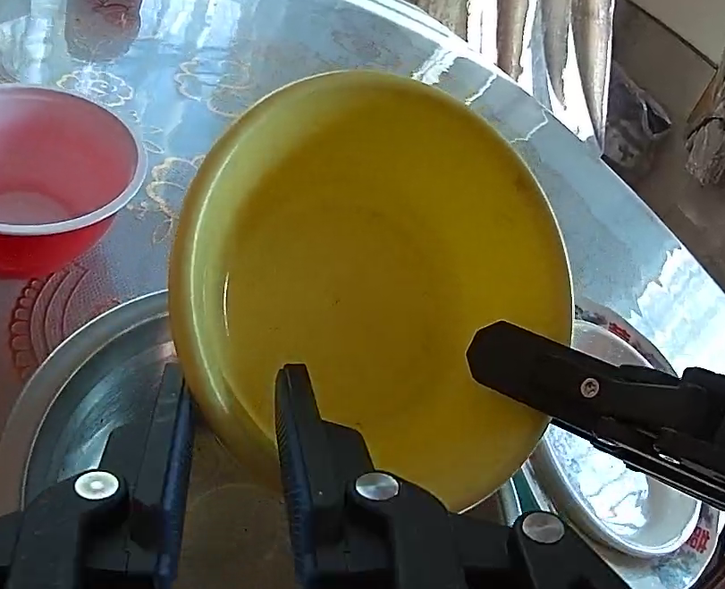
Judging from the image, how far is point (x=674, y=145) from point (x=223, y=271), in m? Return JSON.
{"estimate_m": 2.462}
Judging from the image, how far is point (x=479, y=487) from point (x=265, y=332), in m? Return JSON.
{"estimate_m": 0.074}
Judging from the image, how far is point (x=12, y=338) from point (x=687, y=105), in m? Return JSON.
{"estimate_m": 2.593}
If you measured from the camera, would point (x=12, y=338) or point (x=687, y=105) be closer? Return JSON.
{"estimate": "point (x=12, y=338)"}
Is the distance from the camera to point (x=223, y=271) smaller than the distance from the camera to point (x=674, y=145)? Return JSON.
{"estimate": true}
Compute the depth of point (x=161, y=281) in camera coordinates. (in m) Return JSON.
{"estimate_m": 0.258}
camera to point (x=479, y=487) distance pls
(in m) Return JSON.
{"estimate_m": 0.142}
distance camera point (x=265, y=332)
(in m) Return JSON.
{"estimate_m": 0.150}
